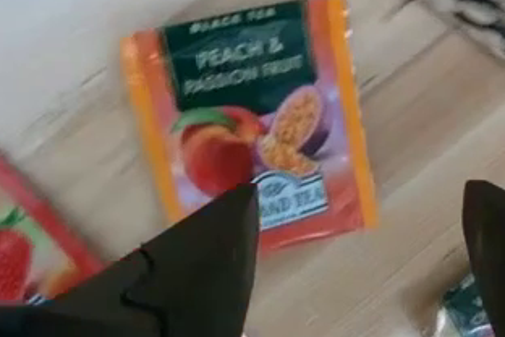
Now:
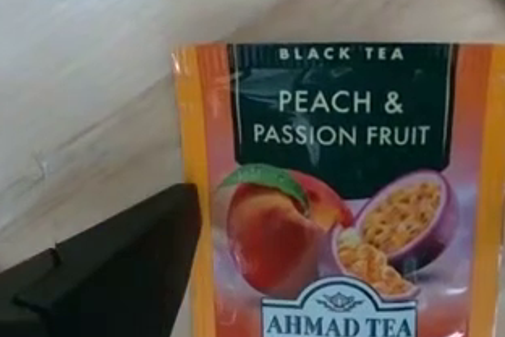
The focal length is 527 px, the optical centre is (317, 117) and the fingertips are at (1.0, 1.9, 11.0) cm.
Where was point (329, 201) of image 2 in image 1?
[249, 121]
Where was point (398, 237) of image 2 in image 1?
[299, 133]
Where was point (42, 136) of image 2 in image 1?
[61, 81]
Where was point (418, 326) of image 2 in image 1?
[326, 189]
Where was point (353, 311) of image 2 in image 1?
[283, 192]
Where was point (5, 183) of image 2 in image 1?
[36, 116]
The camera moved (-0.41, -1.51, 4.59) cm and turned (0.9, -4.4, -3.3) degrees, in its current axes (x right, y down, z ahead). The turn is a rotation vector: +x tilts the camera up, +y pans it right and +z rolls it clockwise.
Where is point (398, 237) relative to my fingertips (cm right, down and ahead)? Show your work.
Match in image 1: (299, 133)
Lens distortion: small
Corrected for the turn = (299, 133) rotated by (-0.9, 4.4, 3.3) degrees = (338, 141)
Parallax in y = 141 - 237 = -96 px
Pixels from centre = 141 - 117 = 24 px
Depth = (focal length · move down - pixels from centre · move ahead) / parallax = (527 · (-1.51) - 24 · 4.59) / (-96) = (-795.77 - 110.16) / (-96) = -905.93 / (-96) = 9.4 cm
Right of the camera = (x - centre x) · depth / focal length = (398 - 317) · 9.4 / 527 = 1.4 cm
Down from the camera = (y - centre y) · depth / focal length = (237 - 117) · 9.4 / 527 = 2.1 cm
Offset = (right, down, depth) - fingertips = (1.4, 2.1, 9.4) - (1.0, 1.9, 11.0) = (0.4, 0.2, -1.6) cm
If I closed now, would that point be between the fingertips? yes
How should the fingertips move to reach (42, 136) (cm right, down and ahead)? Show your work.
Match in image 1: (61, 81)
Lens distortion: small
Corrected for the turn = (61, 81) rotated by (-0.9, 4.4, 3.3) degrees = (112, 77)
Parallax in x = 112 - 42 = 70 px
Pixels from centre = 112 - 317 = -205 px
Depth = (focal length · move right - pixels from centre · move ahead) / parallax = (527 · (-0.41) - (-205) · 4.59) / 70 = (-216.07 - (-940.95)) / 70 = 724.88 / 70 = 10.4 cm
Right of the camera = (x - centre x) · depth / focal length = (42 - 317) · 10.4 / 527 = -5.4 cm
Down from the camera = (y - centre y) · depth / focal length = (136 - 117) · 10.4 / 527 = 0.4 cm
Offset = (right, down, depth) - fingertips = (-5.4, 0.4, 10.4) - (1.0, 1.9, 11.0) = (-6.4, -1.5, -0.6) cm
If I closed now, would that point be between the fingertips? no
